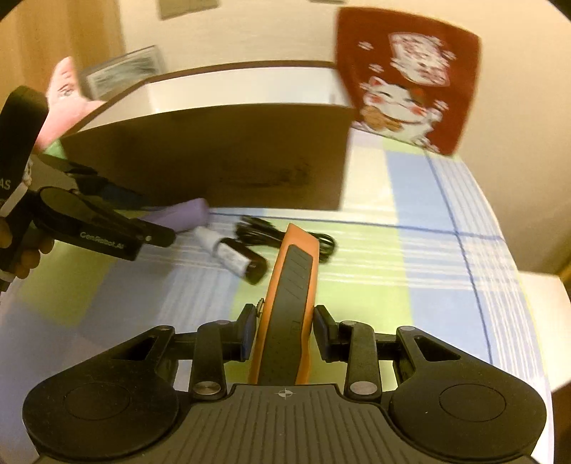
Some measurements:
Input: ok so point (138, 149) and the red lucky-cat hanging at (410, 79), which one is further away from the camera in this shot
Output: red lucky-cat hanging at (410, 79)
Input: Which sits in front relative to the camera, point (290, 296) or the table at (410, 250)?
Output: point (290, 296)
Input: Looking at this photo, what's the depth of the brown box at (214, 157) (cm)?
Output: 24
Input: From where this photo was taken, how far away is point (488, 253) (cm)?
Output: 24
